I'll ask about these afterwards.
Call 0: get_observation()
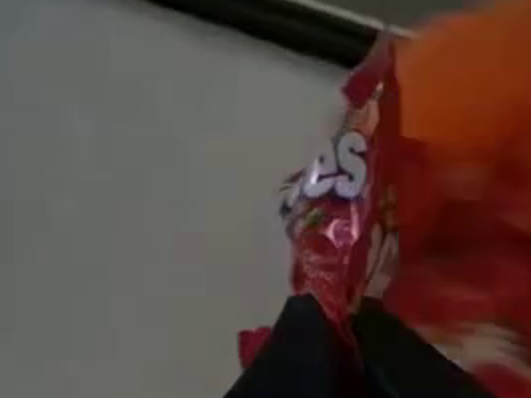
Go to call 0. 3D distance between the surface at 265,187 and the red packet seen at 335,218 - 24.9 cm
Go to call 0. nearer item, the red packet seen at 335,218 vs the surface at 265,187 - the red packet seen at 335,218
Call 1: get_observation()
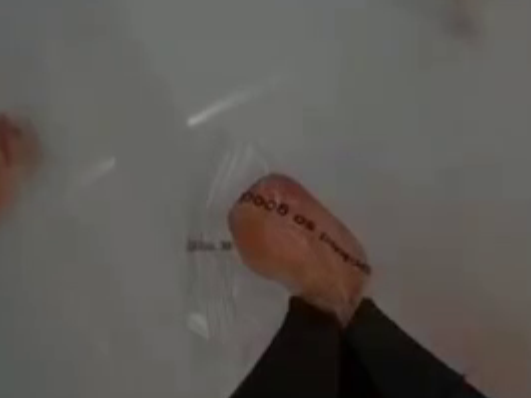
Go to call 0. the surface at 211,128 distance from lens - 36.6 cm
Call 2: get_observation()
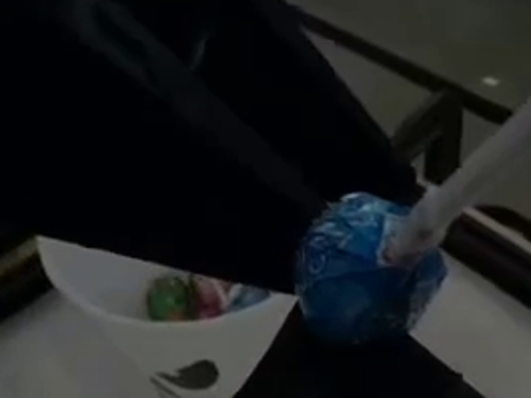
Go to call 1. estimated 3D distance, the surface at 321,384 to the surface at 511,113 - 21.1 cm
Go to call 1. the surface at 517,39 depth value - 25.4 cm
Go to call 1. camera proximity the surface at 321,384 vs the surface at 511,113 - the surface at 321,384
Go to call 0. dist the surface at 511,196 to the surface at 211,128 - 17.0 cm
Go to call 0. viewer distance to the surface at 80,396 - 30.5 cm
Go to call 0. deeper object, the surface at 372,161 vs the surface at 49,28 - the surface at 49,28
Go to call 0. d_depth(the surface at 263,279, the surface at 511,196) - 6.4 cm
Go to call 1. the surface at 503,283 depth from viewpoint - 25.9 cm
